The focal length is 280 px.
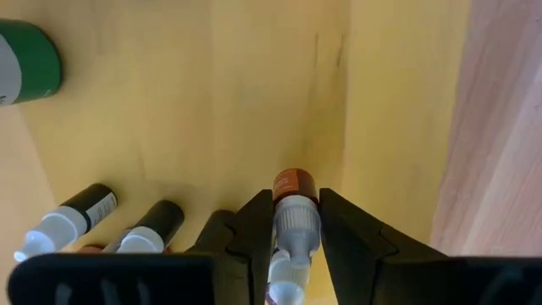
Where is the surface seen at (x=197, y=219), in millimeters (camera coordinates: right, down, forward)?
(-41, 35, 150)

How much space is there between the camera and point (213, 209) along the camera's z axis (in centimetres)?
14.7

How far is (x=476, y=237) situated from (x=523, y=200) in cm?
2.7

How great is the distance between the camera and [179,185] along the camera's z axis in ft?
0.470

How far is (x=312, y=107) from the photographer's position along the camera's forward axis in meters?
0.120

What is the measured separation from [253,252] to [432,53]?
0.332ft

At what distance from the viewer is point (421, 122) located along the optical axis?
117mm

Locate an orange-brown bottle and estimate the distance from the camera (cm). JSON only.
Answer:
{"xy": [295, 211], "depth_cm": 9.1}

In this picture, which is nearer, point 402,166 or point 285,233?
point 285,233

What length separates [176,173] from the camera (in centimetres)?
14.1

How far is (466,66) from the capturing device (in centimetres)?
10.7

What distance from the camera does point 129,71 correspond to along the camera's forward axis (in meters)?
0.124

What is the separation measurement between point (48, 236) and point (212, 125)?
81 mm

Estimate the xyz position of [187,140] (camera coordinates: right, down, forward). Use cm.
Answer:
(-4.1, -0.7, 13.3)

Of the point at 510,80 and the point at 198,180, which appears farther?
the point at 198,180

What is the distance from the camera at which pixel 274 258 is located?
10.2 cm

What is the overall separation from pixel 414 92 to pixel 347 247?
0.243ft
